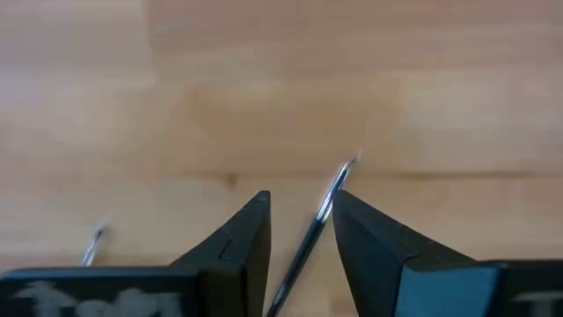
### Tell me whether the jaws would still fall short of the thin brush at x=317, y=224 once pushed 5.2 cm along their axis. (yes/no)
no

### is the gripper right of the thin brush at x=317, y=224
(yes/no)
no

